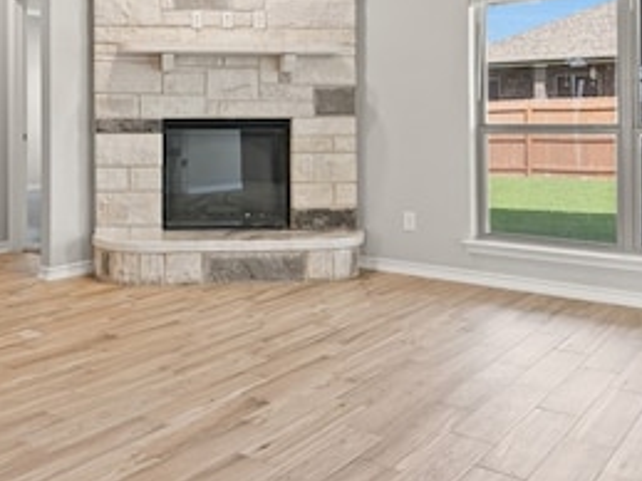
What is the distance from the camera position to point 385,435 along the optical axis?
2.62m

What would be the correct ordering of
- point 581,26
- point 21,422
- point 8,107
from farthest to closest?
point 8,107 → point 581,26 → point 21,422

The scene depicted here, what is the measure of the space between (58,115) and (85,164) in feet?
1.33

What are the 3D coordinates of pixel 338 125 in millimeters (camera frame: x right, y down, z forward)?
(107, -832, 5187)

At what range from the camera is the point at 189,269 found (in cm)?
468

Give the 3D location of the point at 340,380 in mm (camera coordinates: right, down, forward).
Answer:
(58, 543, 3105)

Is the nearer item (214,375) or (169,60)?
(214,375)

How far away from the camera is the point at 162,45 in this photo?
473 centimetres

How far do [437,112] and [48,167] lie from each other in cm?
265

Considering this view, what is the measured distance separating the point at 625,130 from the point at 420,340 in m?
1.92

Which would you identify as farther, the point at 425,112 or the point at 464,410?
the point at 425,112

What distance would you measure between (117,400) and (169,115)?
2618mm

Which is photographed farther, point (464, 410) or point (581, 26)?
point (581, 26)

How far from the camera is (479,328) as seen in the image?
13.0 ft

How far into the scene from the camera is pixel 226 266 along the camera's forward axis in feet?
15.6

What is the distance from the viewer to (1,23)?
5493 millimetres

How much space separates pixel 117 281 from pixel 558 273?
2.72 m

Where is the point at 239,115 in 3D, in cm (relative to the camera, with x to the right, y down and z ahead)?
(-58, -89, 504)

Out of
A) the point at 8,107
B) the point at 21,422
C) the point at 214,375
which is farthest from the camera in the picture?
the point at 8,107

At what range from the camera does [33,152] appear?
5.67m

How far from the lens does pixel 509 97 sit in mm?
4902

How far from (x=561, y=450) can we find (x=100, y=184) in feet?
11.1

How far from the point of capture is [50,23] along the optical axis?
459 centimetres
